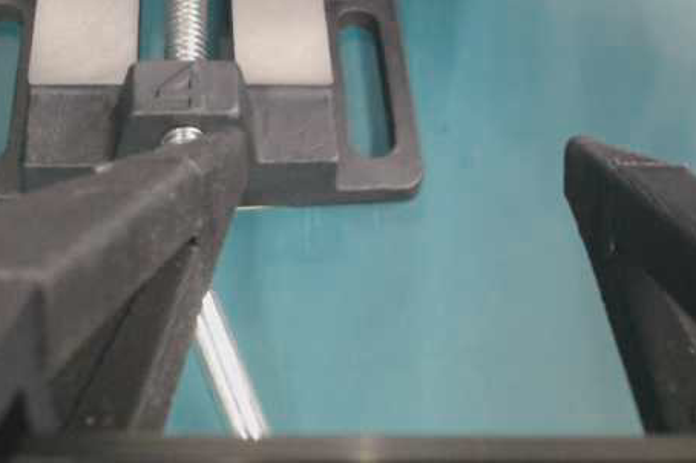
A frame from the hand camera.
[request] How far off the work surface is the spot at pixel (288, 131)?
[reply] It's 1.1 in up.
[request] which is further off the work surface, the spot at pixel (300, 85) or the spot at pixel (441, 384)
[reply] It's the spot at pixel (300, 85).
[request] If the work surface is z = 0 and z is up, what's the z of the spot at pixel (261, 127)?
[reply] Its height is 1.1 in.
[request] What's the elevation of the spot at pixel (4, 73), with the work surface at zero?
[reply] It's 0.0 in up.
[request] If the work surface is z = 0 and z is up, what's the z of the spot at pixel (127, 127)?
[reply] Its height is 1.8 in.
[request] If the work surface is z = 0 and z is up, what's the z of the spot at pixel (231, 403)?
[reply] It's 1.2 in up.
